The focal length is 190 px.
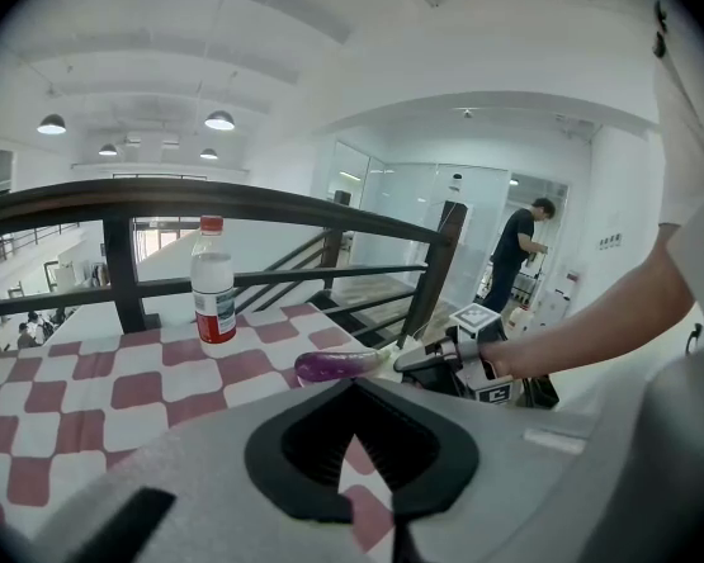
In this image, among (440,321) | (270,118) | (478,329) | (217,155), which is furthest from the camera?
(217,155)

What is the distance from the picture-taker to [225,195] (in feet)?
1.175

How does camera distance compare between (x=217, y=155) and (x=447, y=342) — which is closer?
(x=447, y=342)

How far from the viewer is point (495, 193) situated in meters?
2.632

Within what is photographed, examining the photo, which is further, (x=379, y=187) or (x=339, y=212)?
(x=379, y=187)

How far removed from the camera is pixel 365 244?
13.778 feet

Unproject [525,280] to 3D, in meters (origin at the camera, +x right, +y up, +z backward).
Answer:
(3.869, 0.045, -3.462)

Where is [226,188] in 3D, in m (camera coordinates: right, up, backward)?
(-0.272, 0.206, -0.355)

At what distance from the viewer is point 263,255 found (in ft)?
6.171

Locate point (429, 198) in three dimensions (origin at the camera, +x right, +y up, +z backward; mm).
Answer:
(1488, 1609, -3435)

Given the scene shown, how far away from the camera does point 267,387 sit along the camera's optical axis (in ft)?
0.852

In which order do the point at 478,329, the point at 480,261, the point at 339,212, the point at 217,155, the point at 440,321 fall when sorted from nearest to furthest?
the point at 478,329 → the point at 339,212 → the point at 440,321 → the point at 480,261 → the point at 217,155

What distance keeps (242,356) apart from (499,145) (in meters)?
4.107

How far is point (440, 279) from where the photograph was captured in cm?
149.1

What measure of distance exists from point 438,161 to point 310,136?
2.337m

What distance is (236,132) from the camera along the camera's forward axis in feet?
13.229

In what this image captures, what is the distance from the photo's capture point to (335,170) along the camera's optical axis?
11.240 feet

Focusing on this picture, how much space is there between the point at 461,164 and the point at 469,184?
1.334 feet

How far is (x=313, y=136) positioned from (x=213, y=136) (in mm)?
3596

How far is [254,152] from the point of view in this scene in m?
4.338

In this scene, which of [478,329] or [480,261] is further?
[480,261]

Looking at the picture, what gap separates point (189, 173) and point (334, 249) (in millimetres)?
5179

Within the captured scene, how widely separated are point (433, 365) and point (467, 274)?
341.0 cm
